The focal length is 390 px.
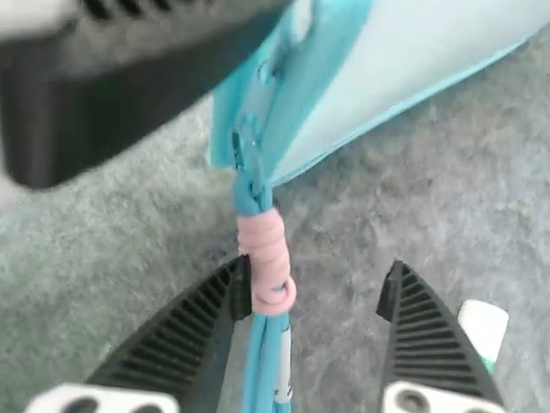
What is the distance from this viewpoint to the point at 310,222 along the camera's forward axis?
0.186 metres

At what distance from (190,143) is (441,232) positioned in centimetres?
13.1

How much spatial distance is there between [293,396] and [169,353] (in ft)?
0.313

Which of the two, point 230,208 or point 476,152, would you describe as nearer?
point 230,208

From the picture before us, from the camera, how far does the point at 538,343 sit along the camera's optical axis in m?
0.196

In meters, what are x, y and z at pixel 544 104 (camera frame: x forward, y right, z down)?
(0.230, 0.160, -0.060)

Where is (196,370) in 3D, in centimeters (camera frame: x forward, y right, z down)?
(8.9, -1.8, 3.7)

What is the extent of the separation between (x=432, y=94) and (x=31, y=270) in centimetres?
20.9

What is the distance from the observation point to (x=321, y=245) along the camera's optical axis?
0.185m

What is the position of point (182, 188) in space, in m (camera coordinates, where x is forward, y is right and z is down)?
(0.178, -0.042, -0.008)

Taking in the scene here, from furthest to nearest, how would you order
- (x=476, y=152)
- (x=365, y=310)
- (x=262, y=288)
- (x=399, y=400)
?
(x=476, y=152) → (x=365, y=310) → (x=262, y=288) → (x=399, y=400)

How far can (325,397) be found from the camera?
0.562 feet

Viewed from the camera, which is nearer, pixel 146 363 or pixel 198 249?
pixel 146 363

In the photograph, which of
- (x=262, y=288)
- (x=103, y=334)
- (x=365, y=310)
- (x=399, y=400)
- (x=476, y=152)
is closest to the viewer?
(x=399, y=400)

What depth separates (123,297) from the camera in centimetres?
16.5

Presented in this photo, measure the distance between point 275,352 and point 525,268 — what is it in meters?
0.143

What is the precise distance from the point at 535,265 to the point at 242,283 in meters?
0.168

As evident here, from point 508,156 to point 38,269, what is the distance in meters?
0.236

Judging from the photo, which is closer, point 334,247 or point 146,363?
point 146,363

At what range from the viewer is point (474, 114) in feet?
0.712

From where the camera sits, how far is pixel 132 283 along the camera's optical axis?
167mm

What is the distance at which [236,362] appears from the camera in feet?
0.550

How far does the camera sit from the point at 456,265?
0.643ft
